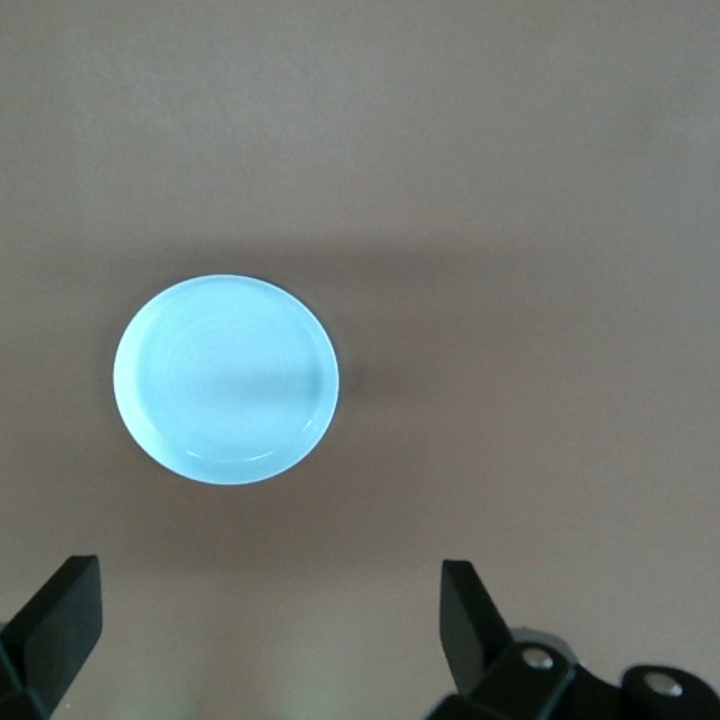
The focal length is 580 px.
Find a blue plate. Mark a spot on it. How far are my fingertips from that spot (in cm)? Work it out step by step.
Where the fingertips would meet: pixel (276, 573), depth ≈ 16.4 cm
Blue plate: pixel (227, 377), depth ≈ 49.3 cm
Forward = object depth - fingertip depth = 49.3 - 16.4 = 32.9 cm
Right of the fingertips ≈ -6.3 cm
Down from the fingertips ≈ -4.7 cm
Distance = sqrt(forward^2 + right^2 + down^2) = sqrt(32.9^2 + (-6.3)^2 + (-4.7)^2) = 33.8 cm
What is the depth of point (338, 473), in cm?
53.3
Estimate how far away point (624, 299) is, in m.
0.50
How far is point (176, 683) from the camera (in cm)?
59.3
